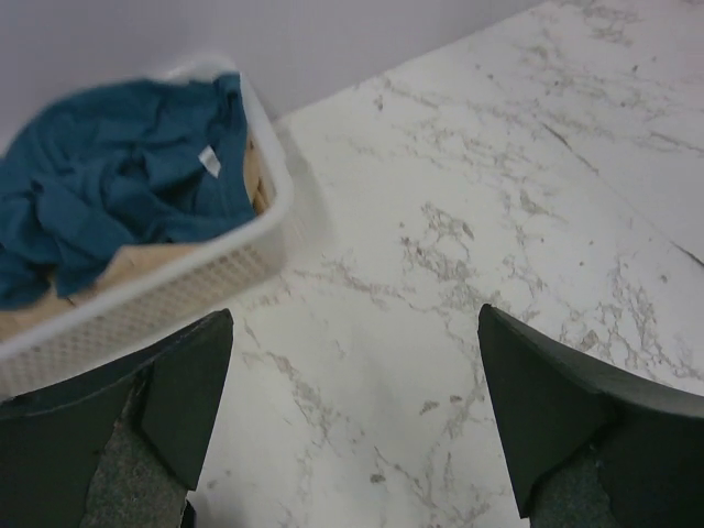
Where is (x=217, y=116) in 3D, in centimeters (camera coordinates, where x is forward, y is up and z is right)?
(43.7, 15.2, -14.4)

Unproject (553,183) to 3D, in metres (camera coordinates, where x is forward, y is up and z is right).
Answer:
(0.404, 0.078, 0.184)

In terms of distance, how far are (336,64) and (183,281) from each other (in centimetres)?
33.0

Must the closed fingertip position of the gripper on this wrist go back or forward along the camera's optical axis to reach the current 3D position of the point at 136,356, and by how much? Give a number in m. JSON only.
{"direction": "back", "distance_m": 0.047}

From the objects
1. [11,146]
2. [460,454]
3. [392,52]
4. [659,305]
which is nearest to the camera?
[460,454]

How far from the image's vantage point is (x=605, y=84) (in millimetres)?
457

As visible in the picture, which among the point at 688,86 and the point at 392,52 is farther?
the point at 392,52

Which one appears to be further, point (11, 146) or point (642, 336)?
point (11, 146)

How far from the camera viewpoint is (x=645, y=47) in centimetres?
47.5

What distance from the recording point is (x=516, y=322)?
0.13 m

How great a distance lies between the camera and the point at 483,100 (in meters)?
0.48

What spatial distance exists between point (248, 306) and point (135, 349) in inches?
4.43

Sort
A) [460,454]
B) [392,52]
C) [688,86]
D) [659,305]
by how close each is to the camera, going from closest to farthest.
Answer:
[460,454] → [659,305] → [688,86] → [392,52]

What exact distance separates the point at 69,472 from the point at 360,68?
21.32 inches

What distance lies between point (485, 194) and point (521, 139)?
8.1 centimetres

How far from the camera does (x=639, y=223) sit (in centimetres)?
36.4

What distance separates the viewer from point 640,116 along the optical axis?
1.396ft

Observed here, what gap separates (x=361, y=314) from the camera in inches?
14.64

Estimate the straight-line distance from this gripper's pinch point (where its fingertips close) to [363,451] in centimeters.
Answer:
20.1

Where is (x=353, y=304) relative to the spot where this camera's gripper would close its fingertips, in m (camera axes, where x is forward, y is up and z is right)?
(0.229, -0.015, -0.002)

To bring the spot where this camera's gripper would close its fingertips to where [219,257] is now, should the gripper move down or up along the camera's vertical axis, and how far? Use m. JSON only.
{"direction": "up", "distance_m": 0.024}

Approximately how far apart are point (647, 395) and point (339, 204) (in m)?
0.38

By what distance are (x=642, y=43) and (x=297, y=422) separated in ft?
1.78

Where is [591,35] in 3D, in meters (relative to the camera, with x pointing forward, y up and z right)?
(0.503, 0.271, 0.275)

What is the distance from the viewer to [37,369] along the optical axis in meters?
0.35

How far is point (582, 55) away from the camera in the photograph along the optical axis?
48.9 centimetres

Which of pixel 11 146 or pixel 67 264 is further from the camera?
pixel 11 146
